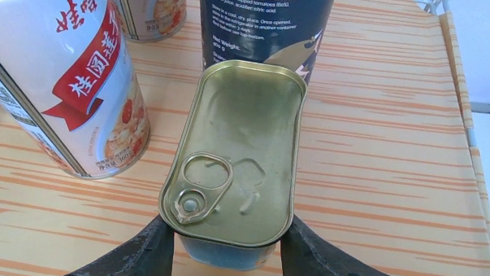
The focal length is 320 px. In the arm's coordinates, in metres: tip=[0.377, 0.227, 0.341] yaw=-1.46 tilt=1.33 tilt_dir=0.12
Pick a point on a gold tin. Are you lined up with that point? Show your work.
Gold tin: at (227, 194)
Going straight down, the gripper lands at: (228, 218)
Offset right in the image ≈ -0.001 m
Offset up in the image ≈ 0.004 m
Image right, in the arm's axes = (cos(yaw), sin(yaw)) = (cos(-1.46), sin(-1.46)) = (0.111, -0.994)
Image up, in the arm's axes = (-sin(yaw), cos(yaw)) = (0.994, 0.111)
Move = offset right * image right + offset up * image up = -0.001 * (0.111, -0.994) + 0.004 * (0.994, 0.111) = (0.004, 0.001) m
New position = tip + move = (0.377, 0.227) + (0.004, 0.001) = (0.381, 0.228) m
Length of the move = sqrt(0.004^2 + 0.001^2) = 0.004 m
Lined up (within 0.02 m)? 0.004 < 0.02, so yes
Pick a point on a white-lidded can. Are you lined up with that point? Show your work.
White-lidded can: at (49, 56)
Going straight down, the gripper lands at: (228, 218)
Offset right in the image ≈ -0.065 m
Offset up in the image ≈ 0.042 m
Image right, in the arm's axes = (cos(yaw), sin(yaw)) = (cos(-1.46), sin(-1.46)) = (0.111, -0.994)
Image up, in the arm's axes = (-sin(yaw), cos(yaw)) = (0.994, 0.111)
Move = offset right * image right + offset up * image up = -0.065 * (0.111, -0.994) + 0.042 * (0.994, 0.111) = (0.035, 0.069) m
New position = tip + move = (0.377, 0.227) + (0.035, 0.069) = (0.412, 0.296) m
Length of the move = sqrt(0.035^2 + 0.069^2) = 0.077 m
Lined up (within 0.02 m)? 0.077 >= 0.02, so no
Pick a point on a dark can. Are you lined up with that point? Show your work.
Dark can: at (268, 25)
Going straight down, the gripper lands at: (228, 218)
Offset right in the image ≈ 0.017 m
Offset up in the image ≈ 0.076 m
Image right, in the arm's axes = (cos(yaw), sin(yaw)) = (cos(-1.46), sin(-1.46)) = (0.111, -0.994)
Image up, in the arm's axes = (-sin(yaw), cos(yaw)) = (0.994, 0.111)
Move = offset right * image right + offset up * image up = 0.017 * (0.111, -0.994) + 0.076 * (0.994, 0.111) = (0.077, -0.008) m
New position = tip + move = (0.377, 0.227) + (0.077, -0.008) = (0.454, 0.219) m
Length of the move = sqrt(0.077^2 + (-0.008)^2) = 0.077 m
Lined up (within 0.02 m)? 0.077 >= 0.02, so no
